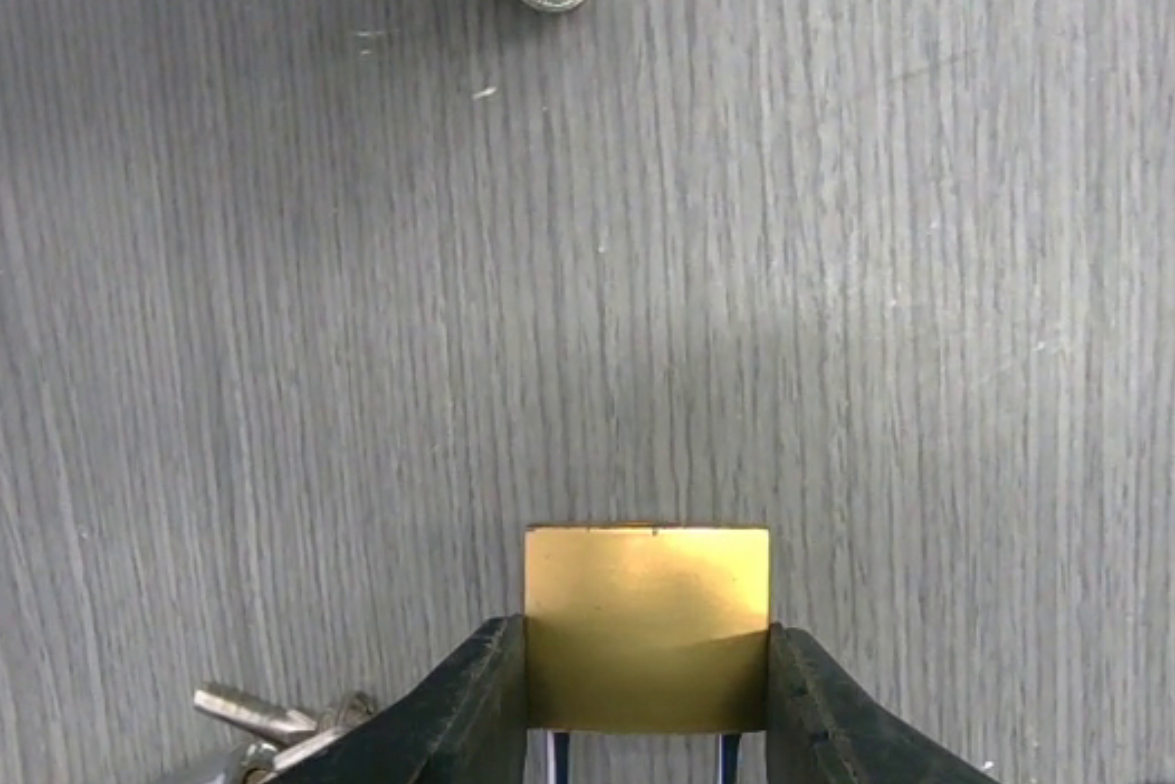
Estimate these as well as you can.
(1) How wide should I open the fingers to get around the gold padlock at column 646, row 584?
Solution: 36 millimeters
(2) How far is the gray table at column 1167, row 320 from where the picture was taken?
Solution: 157 millimeters
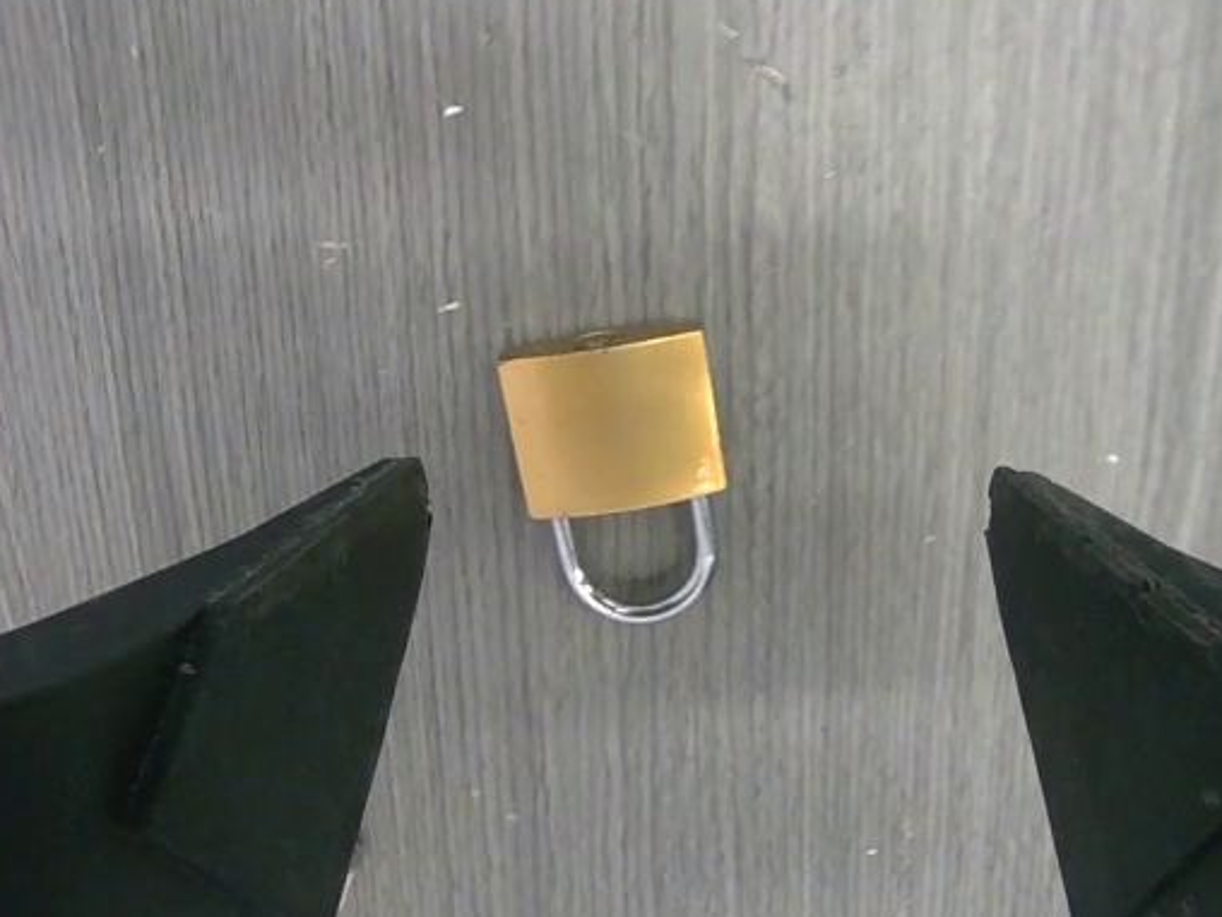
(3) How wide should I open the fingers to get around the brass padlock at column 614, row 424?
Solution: 37 millimeters
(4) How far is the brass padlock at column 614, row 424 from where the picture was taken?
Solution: 182 millimeters
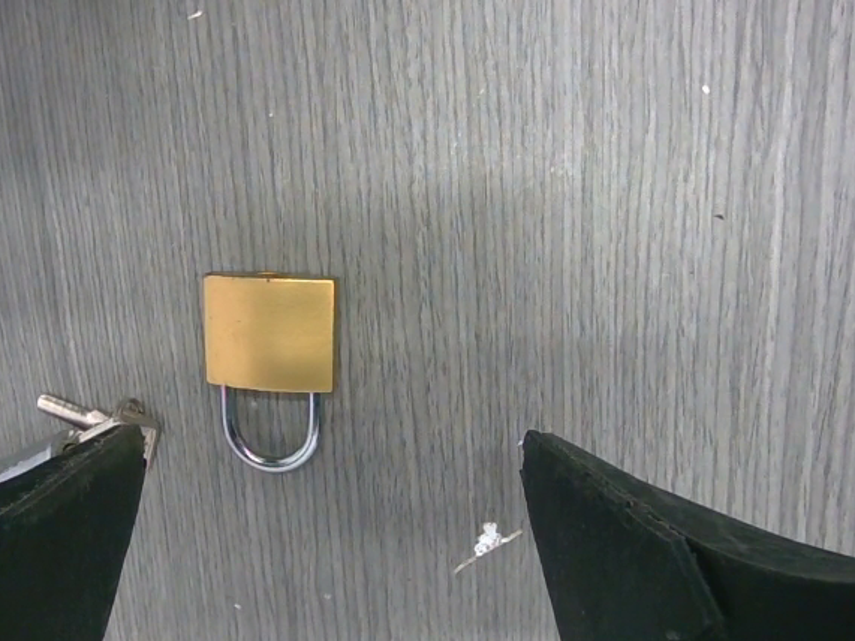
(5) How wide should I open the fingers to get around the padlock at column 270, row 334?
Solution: 36 millimeters
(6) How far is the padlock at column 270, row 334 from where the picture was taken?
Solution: 175 millimeters
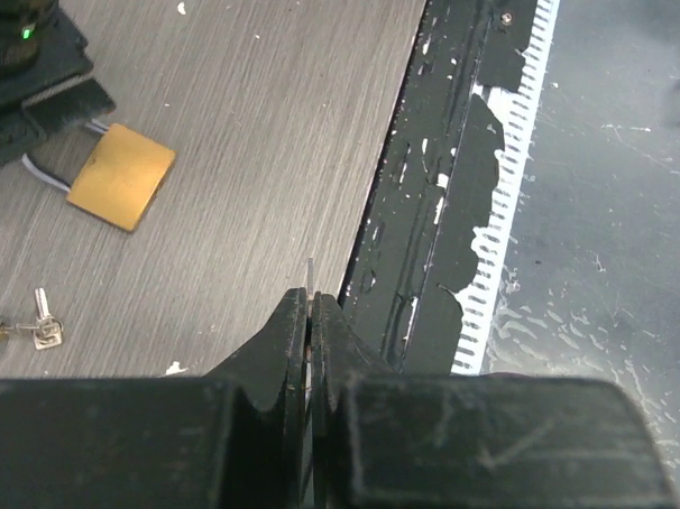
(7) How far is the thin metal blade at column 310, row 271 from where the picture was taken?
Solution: 378 millimeters
